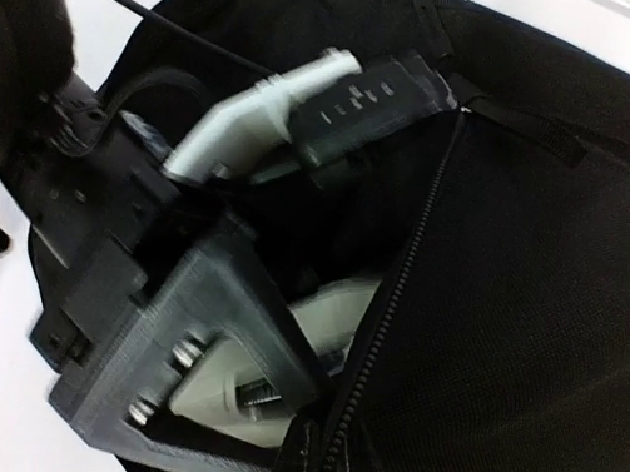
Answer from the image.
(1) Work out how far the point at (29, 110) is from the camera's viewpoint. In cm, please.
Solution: 11.8 centimeters
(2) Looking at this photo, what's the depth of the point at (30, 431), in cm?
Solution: 29.5 centimeters
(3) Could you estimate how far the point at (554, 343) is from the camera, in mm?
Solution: 154 millimeters
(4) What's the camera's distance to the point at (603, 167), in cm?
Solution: 17.3 centimeters
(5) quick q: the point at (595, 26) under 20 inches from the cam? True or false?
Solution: true
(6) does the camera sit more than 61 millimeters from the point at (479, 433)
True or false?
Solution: true
